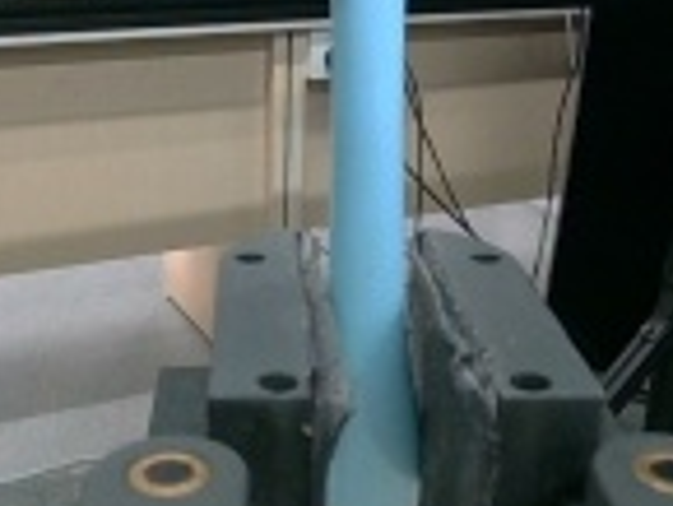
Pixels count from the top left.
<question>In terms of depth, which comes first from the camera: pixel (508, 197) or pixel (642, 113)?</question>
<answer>pixel (642, 113)</answer>
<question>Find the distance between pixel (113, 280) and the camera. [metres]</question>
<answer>approx. 2.33 m</answer>
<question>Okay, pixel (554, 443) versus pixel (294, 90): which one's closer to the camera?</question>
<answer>pixel (554, 443)</answer>
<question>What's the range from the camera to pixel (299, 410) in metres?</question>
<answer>approx. 0.08 m</answer>
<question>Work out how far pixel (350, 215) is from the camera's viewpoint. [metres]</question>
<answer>approx. 0.09 m</answer>
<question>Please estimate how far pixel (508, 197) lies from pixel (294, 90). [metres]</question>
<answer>approx. 0.51 m</answer>
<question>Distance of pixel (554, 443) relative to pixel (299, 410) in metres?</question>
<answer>approx. 0.02 m</answer>
